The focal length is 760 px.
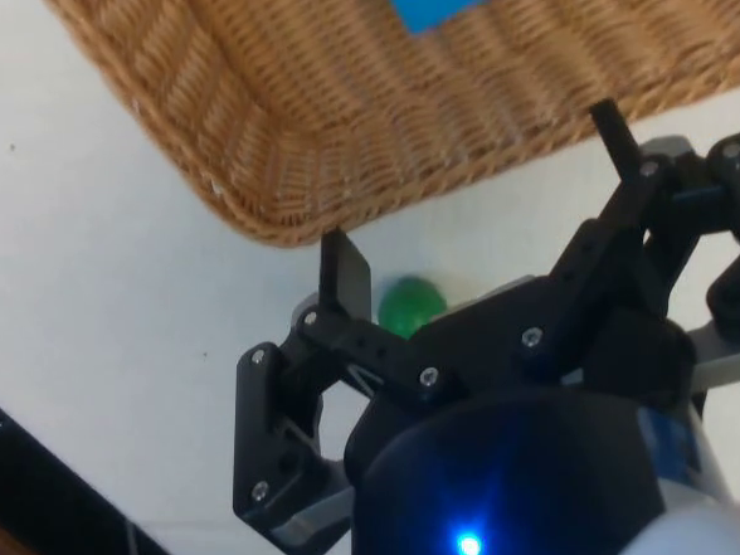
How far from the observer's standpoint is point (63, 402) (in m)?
0.58

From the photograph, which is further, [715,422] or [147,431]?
[147,431]

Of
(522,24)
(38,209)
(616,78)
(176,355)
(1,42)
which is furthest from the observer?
(176,355)

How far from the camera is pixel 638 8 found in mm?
335

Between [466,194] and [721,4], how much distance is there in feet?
0.52

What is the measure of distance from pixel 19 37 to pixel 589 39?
0.27 metres

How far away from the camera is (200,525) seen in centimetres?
69.7

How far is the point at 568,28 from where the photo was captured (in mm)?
348

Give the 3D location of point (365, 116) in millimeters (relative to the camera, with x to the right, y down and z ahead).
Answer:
(-2, -80, 382)

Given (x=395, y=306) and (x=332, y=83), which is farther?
(x=395, y=306)

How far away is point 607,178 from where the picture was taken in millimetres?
418

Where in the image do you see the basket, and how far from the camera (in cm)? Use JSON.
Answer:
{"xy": [276, 136], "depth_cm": 38.8}

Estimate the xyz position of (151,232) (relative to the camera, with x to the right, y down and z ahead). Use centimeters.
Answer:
(-13.1, -2.7, 46.4)

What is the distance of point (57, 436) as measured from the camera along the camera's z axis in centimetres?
61.4

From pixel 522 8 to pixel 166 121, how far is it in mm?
166

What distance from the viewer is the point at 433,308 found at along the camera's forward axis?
0.45 metres

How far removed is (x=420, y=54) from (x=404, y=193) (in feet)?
0.22

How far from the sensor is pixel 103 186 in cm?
44.4
